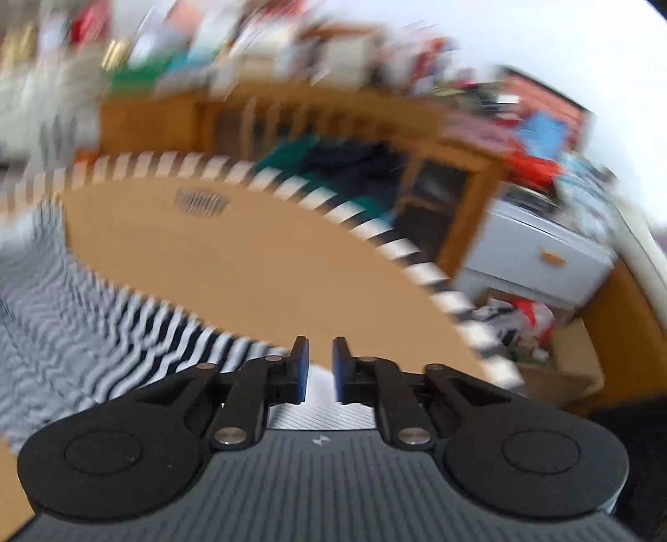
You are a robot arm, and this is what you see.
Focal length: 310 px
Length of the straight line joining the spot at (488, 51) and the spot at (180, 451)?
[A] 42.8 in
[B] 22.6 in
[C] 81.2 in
A
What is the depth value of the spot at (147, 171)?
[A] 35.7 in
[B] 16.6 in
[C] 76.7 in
B
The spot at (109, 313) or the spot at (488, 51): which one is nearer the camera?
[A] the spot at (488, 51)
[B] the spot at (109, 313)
B
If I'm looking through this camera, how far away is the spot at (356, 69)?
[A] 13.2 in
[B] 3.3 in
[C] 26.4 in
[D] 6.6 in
C
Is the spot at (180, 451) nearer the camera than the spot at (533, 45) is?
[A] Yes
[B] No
A
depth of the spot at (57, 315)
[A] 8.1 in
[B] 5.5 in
A
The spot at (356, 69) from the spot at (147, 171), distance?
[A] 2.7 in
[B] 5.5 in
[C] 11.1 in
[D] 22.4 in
D
